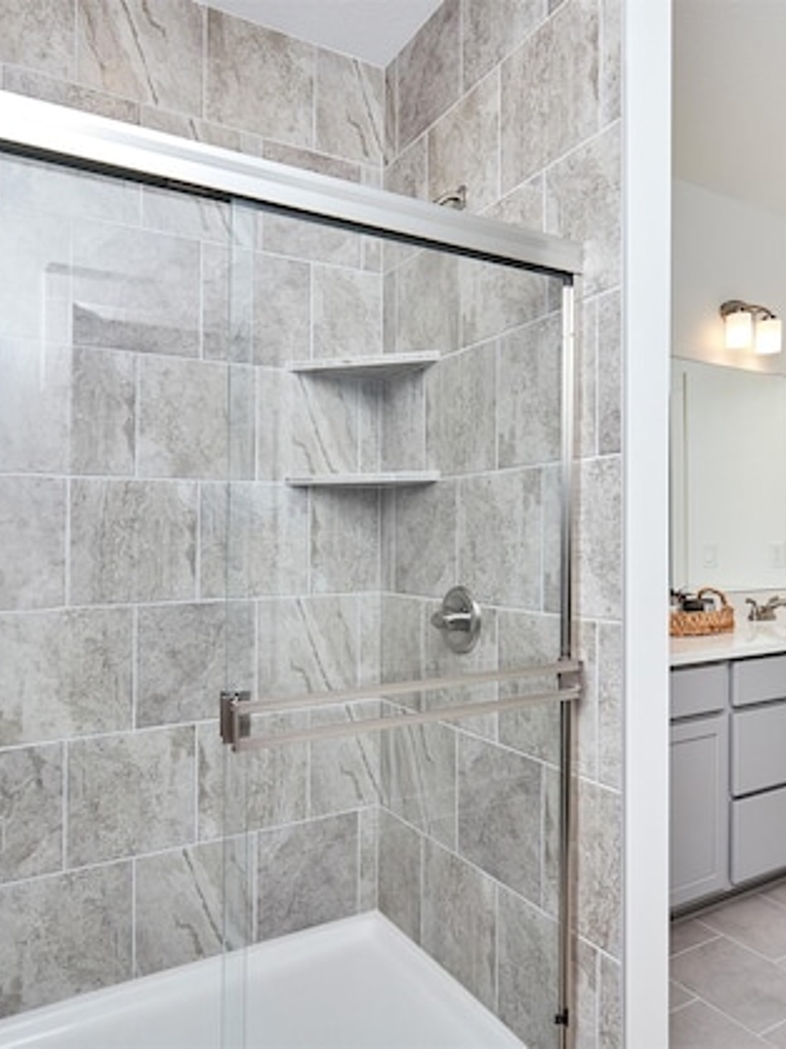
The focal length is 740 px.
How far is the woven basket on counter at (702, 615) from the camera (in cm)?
267.6
